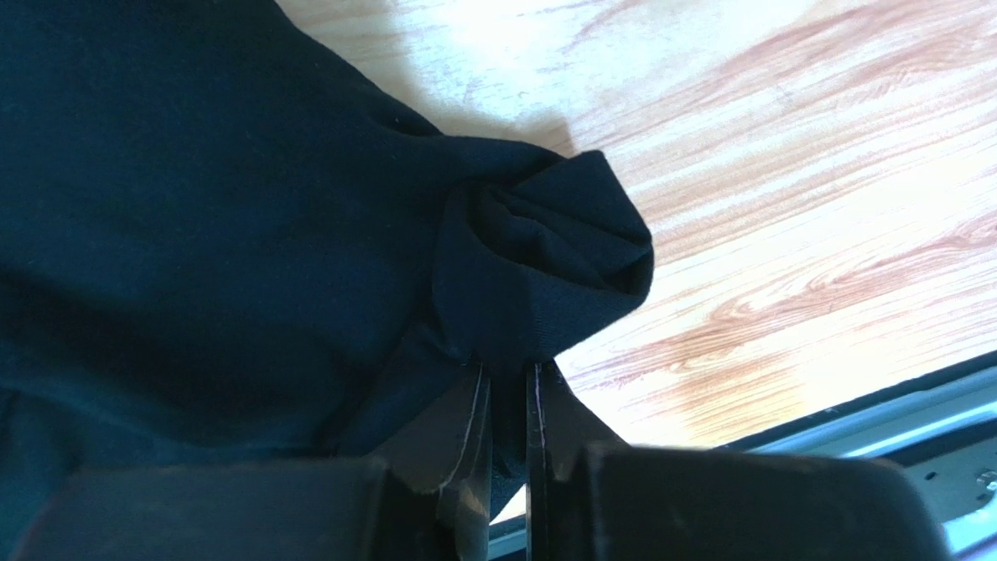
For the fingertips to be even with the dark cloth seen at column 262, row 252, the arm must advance 0.7 inches.
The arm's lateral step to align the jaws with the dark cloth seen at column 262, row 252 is 2.5 inches to the left.
